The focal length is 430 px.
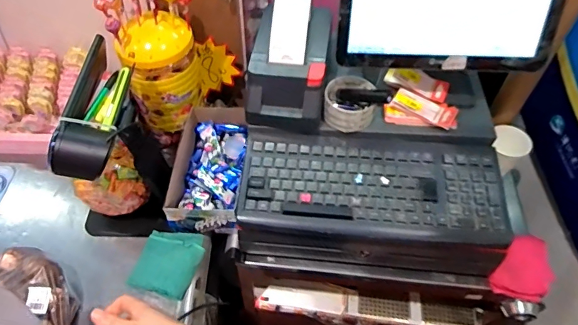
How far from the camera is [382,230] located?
63.6 centimetres

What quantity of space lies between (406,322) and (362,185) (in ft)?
1.270

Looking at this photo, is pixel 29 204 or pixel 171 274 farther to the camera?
pixel 29 204

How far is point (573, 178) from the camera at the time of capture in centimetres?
76.9

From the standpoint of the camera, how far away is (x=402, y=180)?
26.33 inches

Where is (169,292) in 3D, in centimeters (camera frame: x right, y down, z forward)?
(-19.1, 20.8, 67.2)

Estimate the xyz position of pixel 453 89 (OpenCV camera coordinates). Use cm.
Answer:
(27.1, -12.2, 74.2)

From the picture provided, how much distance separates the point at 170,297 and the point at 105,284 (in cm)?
12.9

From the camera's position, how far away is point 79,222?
78.3 cm

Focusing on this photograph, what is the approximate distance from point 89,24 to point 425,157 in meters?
0.652

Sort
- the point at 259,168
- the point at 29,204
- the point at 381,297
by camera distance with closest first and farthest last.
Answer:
the point at 259,168, the point at 29,204, the point at 381,297

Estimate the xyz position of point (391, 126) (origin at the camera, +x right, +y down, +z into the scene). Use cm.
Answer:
(16.4, -5.8, 71.3)

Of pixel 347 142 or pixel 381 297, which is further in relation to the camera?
pixel 381 297

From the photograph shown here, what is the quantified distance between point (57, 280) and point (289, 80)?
48.1 centimetres

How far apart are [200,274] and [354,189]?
0.960ft

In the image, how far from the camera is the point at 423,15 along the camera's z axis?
0.637 meters

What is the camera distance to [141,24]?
0.707 meters

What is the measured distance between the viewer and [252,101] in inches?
26.87

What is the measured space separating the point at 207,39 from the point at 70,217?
44.3 centimetres

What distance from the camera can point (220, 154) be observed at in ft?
2.633

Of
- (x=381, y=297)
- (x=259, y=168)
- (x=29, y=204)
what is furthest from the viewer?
(x=381, y=297)

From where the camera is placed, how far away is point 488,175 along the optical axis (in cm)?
67.3
